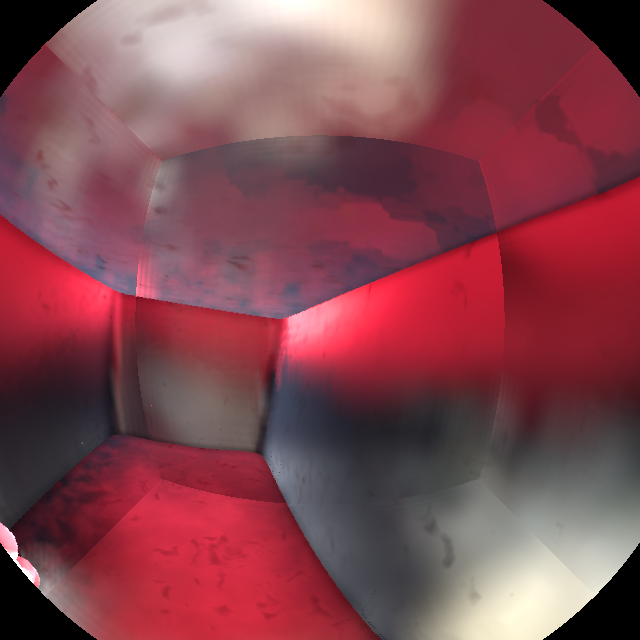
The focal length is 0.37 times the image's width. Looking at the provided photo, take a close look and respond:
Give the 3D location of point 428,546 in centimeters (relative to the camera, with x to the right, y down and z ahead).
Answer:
(6.9, 14.4, 8.7)

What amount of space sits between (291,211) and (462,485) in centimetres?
18.9

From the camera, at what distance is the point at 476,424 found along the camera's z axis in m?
0.10

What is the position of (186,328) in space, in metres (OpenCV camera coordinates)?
(-0.310, 0.020, 0.485)

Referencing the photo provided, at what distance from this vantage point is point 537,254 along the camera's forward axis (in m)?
0.08

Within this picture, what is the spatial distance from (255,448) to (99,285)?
1.648 ft

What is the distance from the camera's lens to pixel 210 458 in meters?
0.40

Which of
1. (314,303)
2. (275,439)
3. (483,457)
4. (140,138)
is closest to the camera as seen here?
(140,138)

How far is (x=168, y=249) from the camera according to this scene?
0.19m

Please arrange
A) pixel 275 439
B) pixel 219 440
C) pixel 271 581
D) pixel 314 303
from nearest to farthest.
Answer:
pixel 271 581 < pixel 314 303 < pixel 275 439 < pixel 219 440

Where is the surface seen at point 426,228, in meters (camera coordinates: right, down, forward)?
(0.066, -0.057, 0.128)

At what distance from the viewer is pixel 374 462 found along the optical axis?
0.17m

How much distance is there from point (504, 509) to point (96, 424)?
1.954 feet

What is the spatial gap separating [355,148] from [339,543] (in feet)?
1.00

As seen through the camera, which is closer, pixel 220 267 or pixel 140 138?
pixel 140 138

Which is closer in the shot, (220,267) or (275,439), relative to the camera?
(220,267)

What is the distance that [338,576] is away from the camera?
136 mm

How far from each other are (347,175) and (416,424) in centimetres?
15.6

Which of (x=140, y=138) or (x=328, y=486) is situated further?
(x=328, y=486)

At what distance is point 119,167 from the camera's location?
0.243 feet

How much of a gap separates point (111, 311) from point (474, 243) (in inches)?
24.66

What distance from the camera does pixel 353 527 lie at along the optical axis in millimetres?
154

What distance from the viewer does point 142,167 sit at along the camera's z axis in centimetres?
8.0
